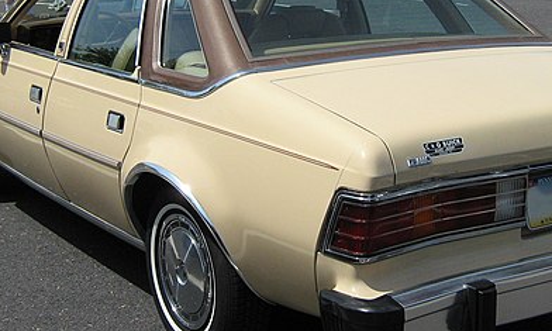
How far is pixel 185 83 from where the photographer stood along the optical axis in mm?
4046

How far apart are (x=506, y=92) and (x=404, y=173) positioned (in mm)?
686

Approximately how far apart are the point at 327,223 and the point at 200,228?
693mm

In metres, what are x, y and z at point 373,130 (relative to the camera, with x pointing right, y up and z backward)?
(0.31, 0.11, -3.30)

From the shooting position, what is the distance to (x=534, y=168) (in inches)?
137

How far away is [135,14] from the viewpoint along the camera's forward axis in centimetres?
457

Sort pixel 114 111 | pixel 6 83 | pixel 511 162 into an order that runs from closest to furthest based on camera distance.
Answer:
pixel 511 162
pixel 114 111
pixel 6 83

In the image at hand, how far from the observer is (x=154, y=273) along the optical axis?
168 inches

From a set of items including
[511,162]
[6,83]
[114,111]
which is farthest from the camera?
[6,83]

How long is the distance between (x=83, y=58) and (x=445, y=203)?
213cm

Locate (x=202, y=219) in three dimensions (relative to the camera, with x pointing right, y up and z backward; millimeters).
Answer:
(-262, -190, -3765)

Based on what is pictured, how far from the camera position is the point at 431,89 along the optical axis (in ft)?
12.1

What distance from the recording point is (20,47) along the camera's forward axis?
5.40 meters

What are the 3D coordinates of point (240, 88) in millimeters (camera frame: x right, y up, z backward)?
(-128, 277, -3789)

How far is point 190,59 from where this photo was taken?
4.17 meters

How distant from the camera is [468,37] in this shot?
4503 mm

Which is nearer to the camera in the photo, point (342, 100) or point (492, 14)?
point (342, 100)

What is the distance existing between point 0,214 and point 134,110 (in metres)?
2.16

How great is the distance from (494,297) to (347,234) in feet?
1.68

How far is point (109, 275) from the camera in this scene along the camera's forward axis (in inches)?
200

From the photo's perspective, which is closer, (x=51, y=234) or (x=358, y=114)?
(x=358, y=114)

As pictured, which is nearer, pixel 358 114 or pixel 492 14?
pixel 358 114

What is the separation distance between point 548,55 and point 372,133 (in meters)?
1.43
